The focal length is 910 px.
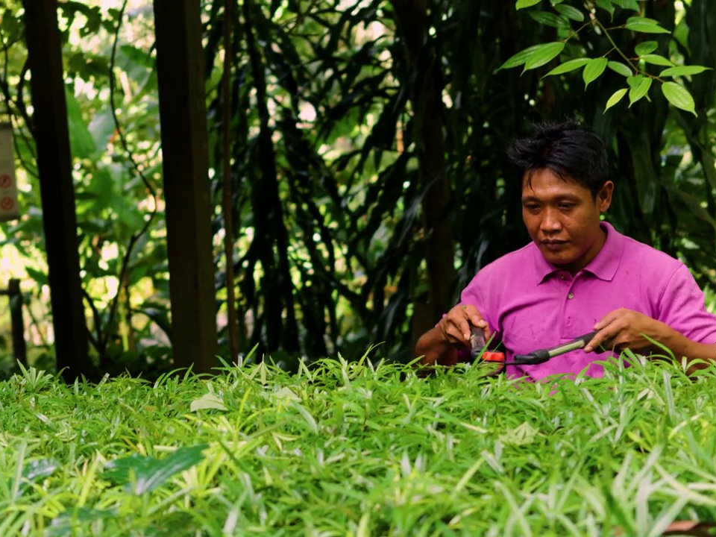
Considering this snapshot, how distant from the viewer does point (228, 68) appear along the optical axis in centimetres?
285

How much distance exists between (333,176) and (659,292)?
2.23 m

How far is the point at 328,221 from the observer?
177 inches

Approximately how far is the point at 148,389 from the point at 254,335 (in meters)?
2.55

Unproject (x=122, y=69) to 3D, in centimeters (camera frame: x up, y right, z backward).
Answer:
(100, -119, -455)

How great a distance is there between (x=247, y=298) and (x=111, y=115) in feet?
6.61

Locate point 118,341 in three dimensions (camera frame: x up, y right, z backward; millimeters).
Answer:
(-422, -1392, -5227)

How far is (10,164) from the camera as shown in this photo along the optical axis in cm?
294

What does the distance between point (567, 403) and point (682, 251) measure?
2514mm

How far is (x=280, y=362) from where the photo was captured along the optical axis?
11.4 ft

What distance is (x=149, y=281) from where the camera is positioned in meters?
6.55

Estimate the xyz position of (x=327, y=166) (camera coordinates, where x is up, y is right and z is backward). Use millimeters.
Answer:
(463, -138, -4119)

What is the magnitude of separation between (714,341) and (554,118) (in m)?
1.01

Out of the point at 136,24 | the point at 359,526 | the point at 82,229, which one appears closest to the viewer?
the point at 359,526

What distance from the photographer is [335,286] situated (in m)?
3.79

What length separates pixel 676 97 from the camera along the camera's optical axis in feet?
4.45

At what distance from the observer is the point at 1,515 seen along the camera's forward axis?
767 millimetres

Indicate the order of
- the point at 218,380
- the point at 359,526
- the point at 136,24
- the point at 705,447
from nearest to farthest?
the point at 359,526 < the point at 705,447 < the point at 218,380 < the point at 136,24

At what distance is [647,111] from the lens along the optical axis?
7.62 feet

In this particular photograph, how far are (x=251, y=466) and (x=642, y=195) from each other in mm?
1789

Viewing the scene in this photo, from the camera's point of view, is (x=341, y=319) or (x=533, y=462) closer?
(x=533, y=462)

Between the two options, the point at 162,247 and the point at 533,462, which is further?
the point at 162,247
